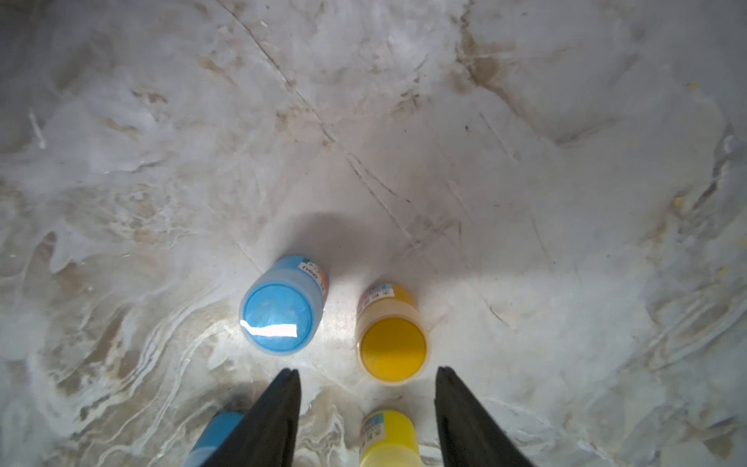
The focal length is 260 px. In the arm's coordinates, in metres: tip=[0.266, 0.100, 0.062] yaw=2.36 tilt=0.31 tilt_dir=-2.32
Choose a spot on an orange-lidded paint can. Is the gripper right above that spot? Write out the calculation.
Orange-lidded paint can: at (392, 348)
Going straight down, the gripper lands at: (370, 348)
Gap right in the picture ≈ 0.009 m
Gap up in the picture ≈ 0.001 m
Picture right, in the arm's axes = (cos(yaw), sin(yaw)) = (cos(2.36), sin(2.36)) = (-0.710, 0.704)
Picture up, in the arm's axes = (-sin(yaw), cos(yaw)) = (-0.704, -0.710)
Move = gap right · picture right + gap up · picture up = 0.009 · (-0.710, 0.704) + 0.001 · (-0.704, -0.710) = (-0.007, 0.006) m
Target = tip + move = (0.266, 0.100) + (-0.007, 0.006) = (0.259, 0.106) m
Length of the move = √((-0.007)² + 0.006²) = 0.009 m
Lined up (within 0.02 m)? 0.009 < 0.02, so yes
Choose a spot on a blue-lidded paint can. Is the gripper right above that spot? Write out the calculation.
Blue-lidded paint can: at (278, 315)
Going straight down, the gripper lands at: (370, 348)
Gap right in the picture ≈ -0.039 m
Gap up in the picture ≈ 0.015 m
Picture right, in the arm's axes = (cos(yaw), sin(yaw)) = (cos(2.36), sin(2.36)) = (-0.710, 0.704)
Picture up, in the arm's axes = (-sin(yaw), cos(yaw)) = (-0.704, -0.710)
Move = gap right · picture right + gap up · picture up = -0.039 · (-0.710, 0.704) + 0.015 · (-0.704, -0.710) = (0.017, -0.038) m
Target = tip + move = (0.266, 0.100) + (0.017, -0.038) = (0.283, 0.062) m
Length of the move = √(0.017² + (-0.038)²) = 0.042 m
Lined up (within 0.02 m)? 0.042 ≥ 0.02, so no
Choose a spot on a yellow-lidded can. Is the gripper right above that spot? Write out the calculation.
Yellow-lidded can: at (388, 439)
Going straight down, the gripper lands at: (370, 348)
Gap right in the picture ≈ 0.010 m
Gap up in the picture ≈ -0.058 m
Picture right, in the arm's axes = (cos(yaw), sin(yaw)) = (cos(2.36), sin(2.36)) = (-0.710, 0.704)
Picture up, in the arm's axes = (-sin(yaw), cos(yaw)) = (-0.704, -0.710)
Move = gap right · picture right + gap up · picture up = 0.010 · (-0.710, 0.704) + (-0.058) · (-0.704, -0.710) = (0.034, 0.048) m
Target = tip + move = (0.266, 0.100) + (0.034, 0.048) = (0.300, 0.148) m
Length of the move = √(0.034² + 0.048²) = 0.059 m
Lined up (within 0.02 m)? 0.059 ≥ 0.02, so no
